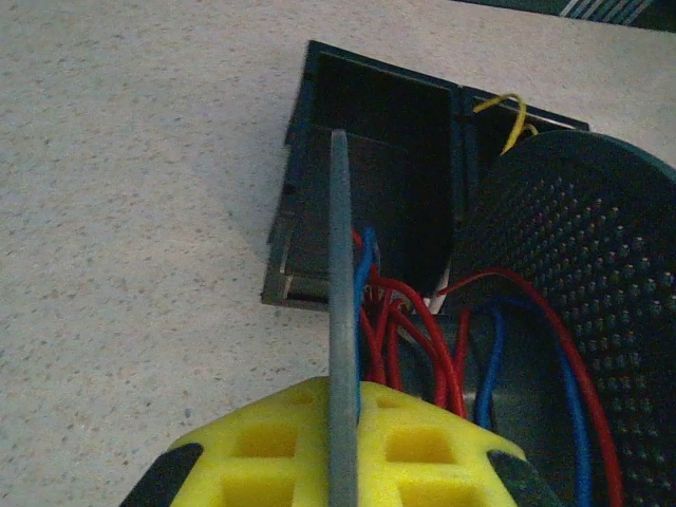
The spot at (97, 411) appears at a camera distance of 9.6 inches.
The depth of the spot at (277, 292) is 10.3 inches.
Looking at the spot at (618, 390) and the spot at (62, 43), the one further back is the spot at (62, 43).
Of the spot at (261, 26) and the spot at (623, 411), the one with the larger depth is the spot at (261, 26).
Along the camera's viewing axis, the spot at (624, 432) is 3.5 inches out.
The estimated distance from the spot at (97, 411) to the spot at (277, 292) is 5.0 inches.
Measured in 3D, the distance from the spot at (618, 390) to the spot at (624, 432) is 0.3 inches.
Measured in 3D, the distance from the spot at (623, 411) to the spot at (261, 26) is 16.1 inches.
